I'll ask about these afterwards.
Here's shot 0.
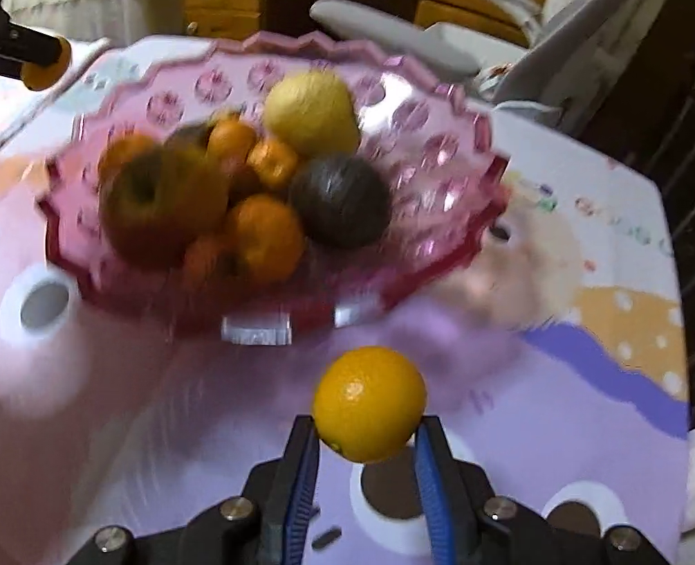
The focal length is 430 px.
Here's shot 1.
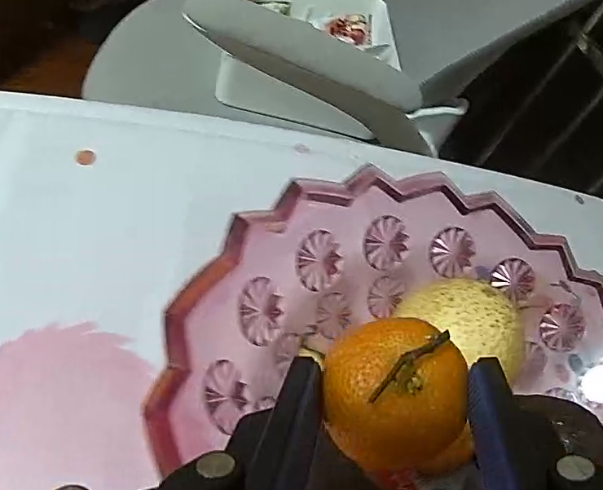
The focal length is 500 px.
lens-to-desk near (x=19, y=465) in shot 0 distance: 6.6 in
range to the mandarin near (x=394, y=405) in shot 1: 4.2 in
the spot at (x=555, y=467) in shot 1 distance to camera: 2.8 in
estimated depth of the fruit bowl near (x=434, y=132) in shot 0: 10.8 in
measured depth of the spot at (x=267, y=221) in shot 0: 7.9 in
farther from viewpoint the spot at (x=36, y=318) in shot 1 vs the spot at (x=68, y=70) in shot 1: the spot at (x=68, y=70) in shot 1
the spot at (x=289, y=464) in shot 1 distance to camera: 3.4 in
